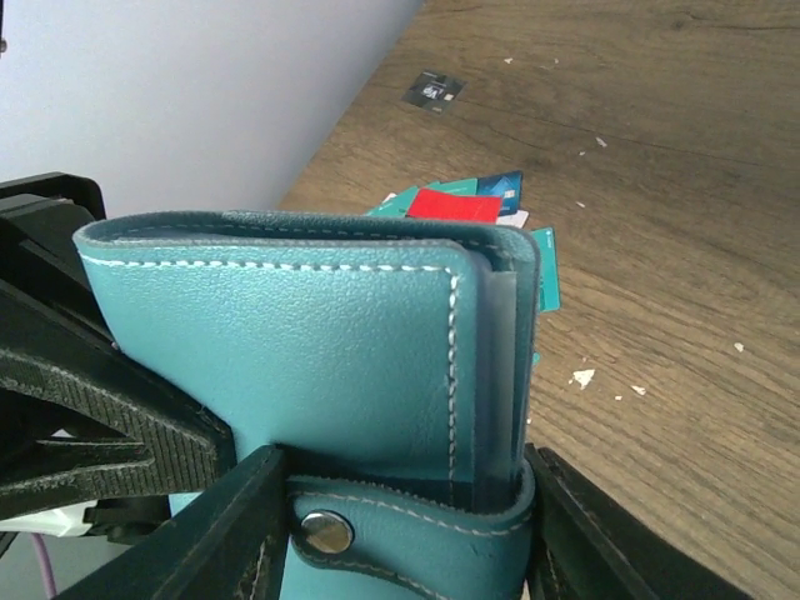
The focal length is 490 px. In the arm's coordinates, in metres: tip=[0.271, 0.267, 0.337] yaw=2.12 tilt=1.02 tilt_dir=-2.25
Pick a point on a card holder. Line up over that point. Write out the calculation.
Card holder: pixel (275, 350)
Where the gripper would land: (405, 475)
Error right in the image: about -0.008 m
Error up in the image: about 0.016 m
Image right, in the arm's axes = (cos(yaw), sin(yaw)) = (cos(2.12), sin(2.12)) = (-0.522, 0.853)
Image up, in the arm's axes = (-sin(yaw), cos(yaw)) = (-0.853, -0.522)
Move = error right * image right + error up * image up = -0.008 * (-0.522, 0.853) + 0.016 * (-0.853, -0.522) = (-0.009, -0.015) m
Goal = tip + move = (0.271, 0.267) + (-0.009, -0.015) = (0.262, 0.252) m
Length of the move = sqrt((-0.009)^2 + (-0.015)^2) = 0.017 m
Lined up to begin with (within 0.02 m)? 0.017 < 0.02, so yes
